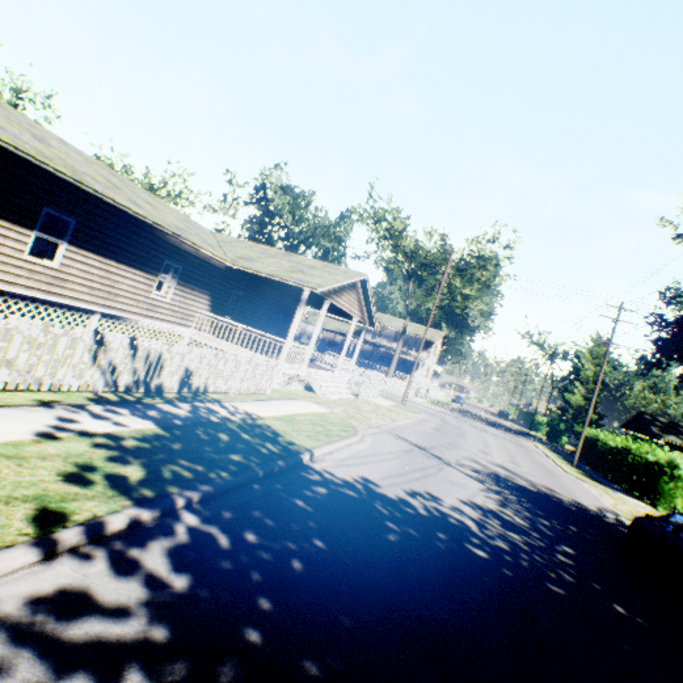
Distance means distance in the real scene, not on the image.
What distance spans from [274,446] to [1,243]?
9.47 metres

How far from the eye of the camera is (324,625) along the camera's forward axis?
409 centimetres

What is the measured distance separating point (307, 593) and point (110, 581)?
6.21ft

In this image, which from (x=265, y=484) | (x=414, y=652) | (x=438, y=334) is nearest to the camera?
(x=414, y=652)

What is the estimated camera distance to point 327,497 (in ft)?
24.4

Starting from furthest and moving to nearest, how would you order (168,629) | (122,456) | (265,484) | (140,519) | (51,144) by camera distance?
(51,144)
(265,484)
(122,456)
(140,519)
(168,629)

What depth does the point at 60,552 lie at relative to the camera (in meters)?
3.80

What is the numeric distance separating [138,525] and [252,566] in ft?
4.32

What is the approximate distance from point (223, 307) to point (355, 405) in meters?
8.30

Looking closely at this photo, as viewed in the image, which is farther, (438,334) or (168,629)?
(438,334)

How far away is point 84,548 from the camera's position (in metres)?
4.00

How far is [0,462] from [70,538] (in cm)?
161

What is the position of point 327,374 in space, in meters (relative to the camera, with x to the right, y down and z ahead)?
(-0.79, 1.69, 22.25)

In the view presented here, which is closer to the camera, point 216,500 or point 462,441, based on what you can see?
point 216,500

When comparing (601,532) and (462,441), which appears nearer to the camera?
(601,532)

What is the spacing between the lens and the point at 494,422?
5395 centimetres

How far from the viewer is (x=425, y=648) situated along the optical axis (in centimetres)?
429

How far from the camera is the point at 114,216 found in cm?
1400

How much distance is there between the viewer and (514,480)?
15.8m

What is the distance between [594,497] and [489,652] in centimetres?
1716

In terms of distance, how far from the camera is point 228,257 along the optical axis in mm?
19414

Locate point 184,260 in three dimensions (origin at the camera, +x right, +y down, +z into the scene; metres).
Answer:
(-6.66, -3.46, 17.56)

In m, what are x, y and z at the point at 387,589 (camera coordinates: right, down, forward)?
(0.54, 2.92, 5.13)
